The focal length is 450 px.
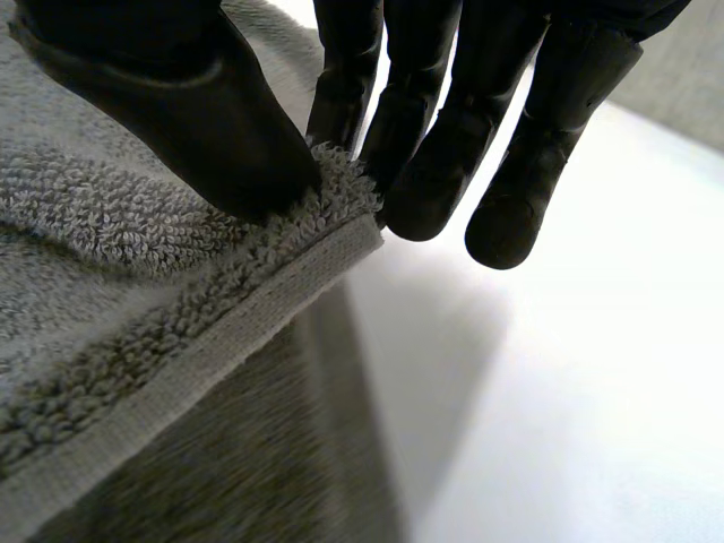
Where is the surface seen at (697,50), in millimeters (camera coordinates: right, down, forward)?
(412, -264, 536)

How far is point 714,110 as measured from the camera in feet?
1.808

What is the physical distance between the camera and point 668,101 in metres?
0.572

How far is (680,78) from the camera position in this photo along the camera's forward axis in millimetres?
555

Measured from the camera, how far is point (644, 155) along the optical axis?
18.17 inches

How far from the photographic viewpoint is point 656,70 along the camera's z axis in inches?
22.24

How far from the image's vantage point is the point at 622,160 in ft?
1.408

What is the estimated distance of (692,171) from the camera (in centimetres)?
46.8

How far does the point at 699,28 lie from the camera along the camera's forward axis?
52.6 cm

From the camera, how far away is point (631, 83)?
0.584m

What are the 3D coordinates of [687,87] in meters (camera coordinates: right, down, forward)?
(0.414, -0.227, 0.555)
